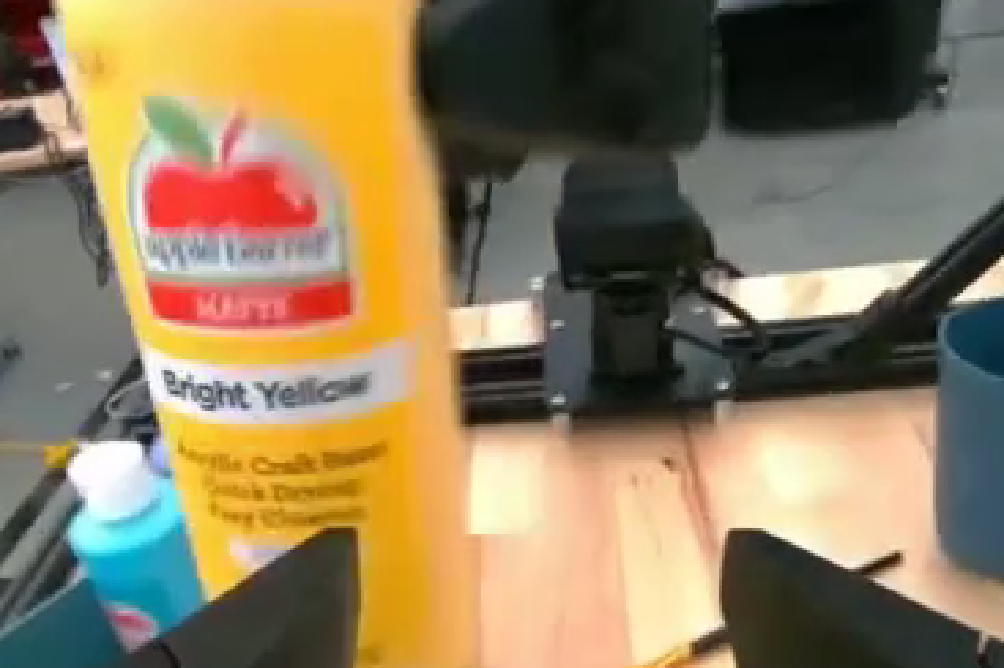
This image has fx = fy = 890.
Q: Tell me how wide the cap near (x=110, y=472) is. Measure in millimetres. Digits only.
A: 28
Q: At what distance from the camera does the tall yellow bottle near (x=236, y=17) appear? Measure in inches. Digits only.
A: 4.4
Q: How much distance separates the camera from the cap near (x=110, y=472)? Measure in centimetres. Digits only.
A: 34.4
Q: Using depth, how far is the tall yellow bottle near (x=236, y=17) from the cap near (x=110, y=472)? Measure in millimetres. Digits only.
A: 267
